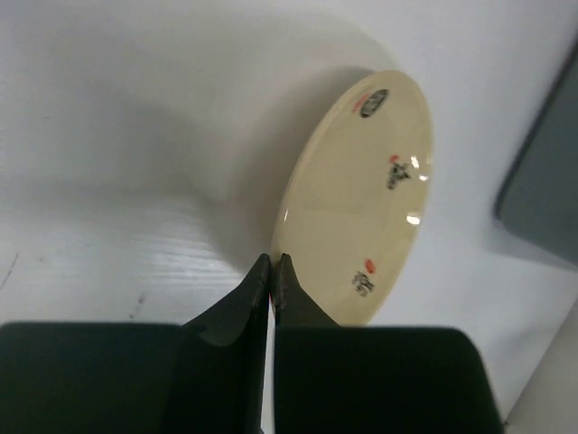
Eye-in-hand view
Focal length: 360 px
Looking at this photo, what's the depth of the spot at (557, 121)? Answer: The depth is 28.2 centimetres.
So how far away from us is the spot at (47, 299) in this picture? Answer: 14.8 centimetres from the camera.
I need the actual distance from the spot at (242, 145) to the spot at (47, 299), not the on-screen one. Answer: That's roughly 10.8 centimetres.
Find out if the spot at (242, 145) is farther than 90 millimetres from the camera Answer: Yep.
